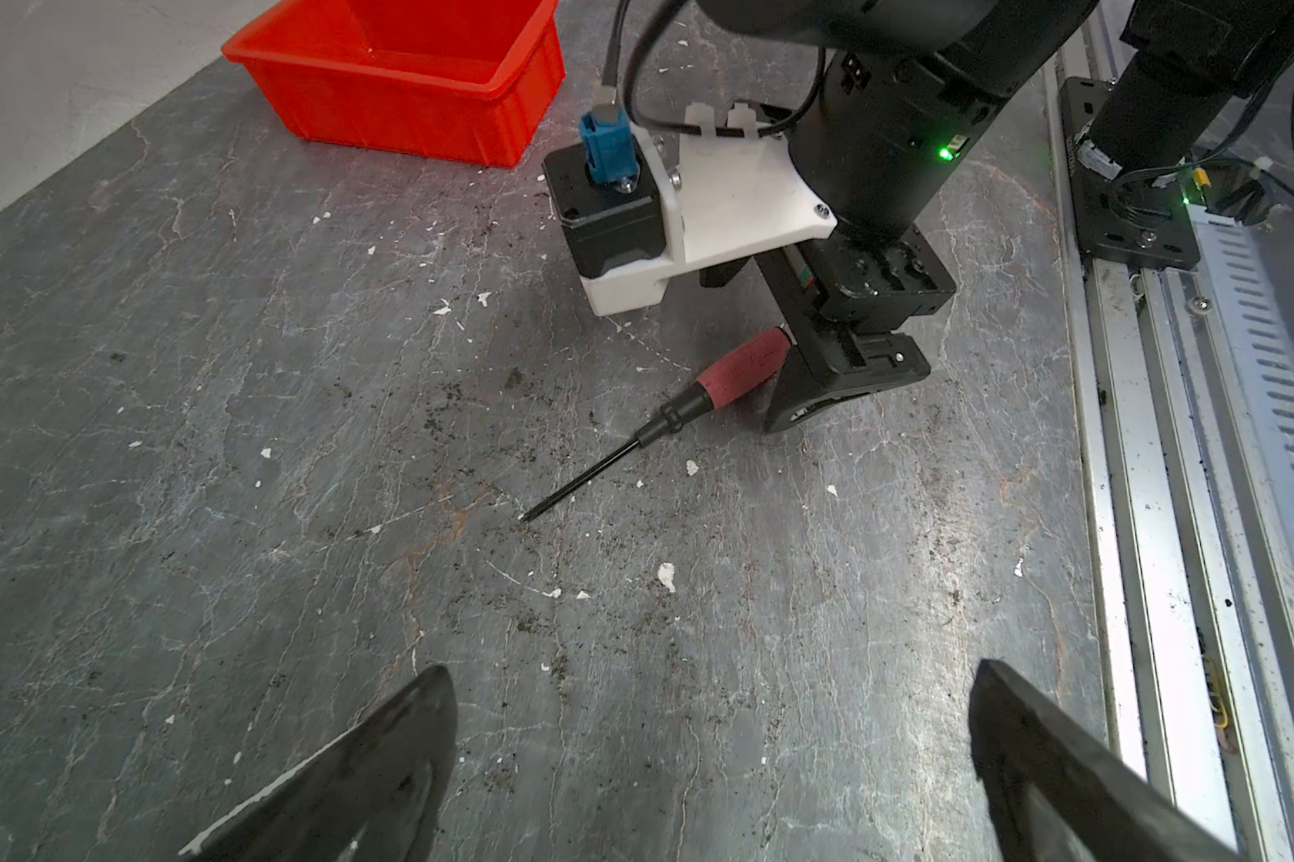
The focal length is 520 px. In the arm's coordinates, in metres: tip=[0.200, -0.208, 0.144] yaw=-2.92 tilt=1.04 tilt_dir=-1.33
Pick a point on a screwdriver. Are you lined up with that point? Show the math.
Screwdriver: at (753, 362)
Where the gripper would land if lowered straight down: (721, 743)
Gap right in the picture ≈ 0.021 m
Gap up in the picture ≈ 0.165 m
Picture right, in the arm's axes = (cos(yaw), sin(yaw)) = (cos(-2.92), sin(-2.92)) = (-0.976, -0.220)
Picture up, in the arm's axes = (-sin(yaw), cos(yaw)) = (0.220, -0.976)
Move = gap right · picture right + gap up · picture up = 0.021 · (-0.976, -0.220) + 0.165 · (0.220, -0.976) = (0.016, -0.166) m
Goal = tip + move = (0.200, -0.208) + (0.016, -0.166) = (0.216, -0.374) m
Length of the move = √(0.016² + (-0.166)²) = 0.167 m
Lined up (within 0.02 m)? 0.167 ≥ 0.02, so no
